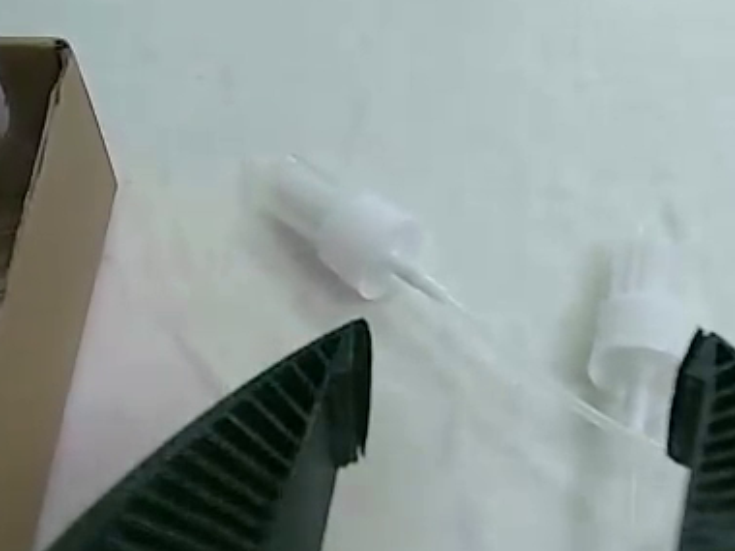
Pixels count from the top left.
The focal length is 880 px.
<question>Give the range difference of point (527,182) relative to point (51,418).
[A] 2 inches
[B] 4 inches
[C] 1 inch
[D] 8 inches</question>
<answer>A</answer>
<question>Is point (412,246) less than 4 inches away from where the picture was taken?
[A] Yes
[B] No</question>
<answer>B</answer>
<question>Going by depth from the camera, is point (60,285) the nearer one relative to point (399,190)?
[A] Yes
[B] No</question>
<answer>A</answer>
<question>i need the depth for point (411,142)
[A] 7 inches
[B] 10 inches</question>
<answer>B</answer>
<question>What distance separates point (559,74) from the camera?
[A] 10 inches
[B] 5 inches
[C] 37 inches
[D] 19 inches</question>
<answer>A</answer>
